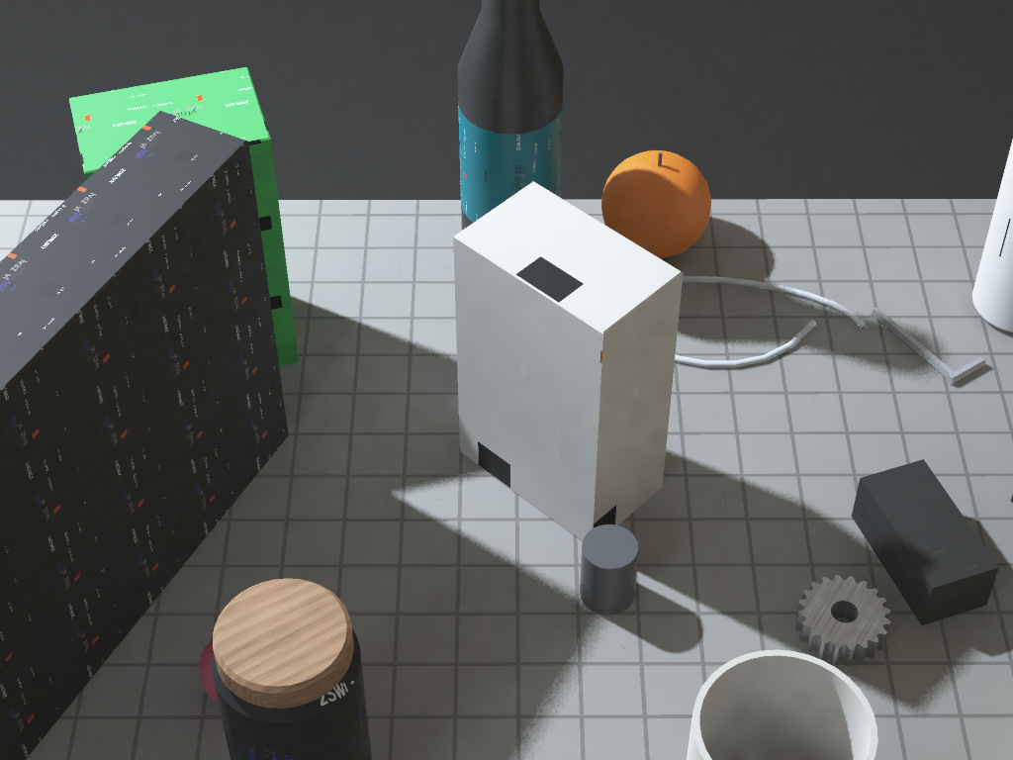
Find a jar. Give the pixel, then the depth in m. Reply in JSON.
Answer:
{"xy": [290, 675], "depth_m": 0.716}

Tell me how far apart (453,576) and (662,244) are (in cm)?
25.9

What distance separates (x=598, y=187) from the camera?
2111 millimetres

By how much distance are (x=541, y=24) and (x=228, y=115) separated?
18.1 centimetres

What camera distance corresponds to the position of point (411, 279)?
108.6 cm

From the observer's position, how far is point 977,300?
1056mm

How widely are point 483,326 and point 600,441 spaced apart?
0.084 metres

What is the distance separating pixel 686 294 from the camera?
1.077 meters

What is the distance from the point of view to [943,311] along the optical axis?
1.066m

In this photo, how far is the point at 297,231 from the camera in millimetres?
1117

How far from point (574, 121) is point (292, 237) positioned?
3.713ft

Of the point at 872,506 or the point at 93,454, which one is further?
the point at 872,506

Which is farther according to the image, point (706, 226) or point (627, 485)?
point (706, 226)

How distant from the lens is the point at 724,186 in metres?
2.112

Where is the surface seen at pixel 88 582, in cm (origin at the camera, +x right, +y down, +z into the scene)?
(-20.0, 9.7, 85.0)

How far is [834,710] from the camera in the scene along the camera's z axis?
2.525ft

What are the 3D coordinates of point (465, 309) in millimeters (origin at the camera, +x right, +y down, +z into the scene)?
(-21, -36, 902)

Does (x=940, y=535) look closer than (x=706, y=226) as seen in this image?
Yes

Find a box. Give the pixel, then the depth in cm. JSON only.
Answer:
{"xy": [564, 358], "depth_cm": 86.1}
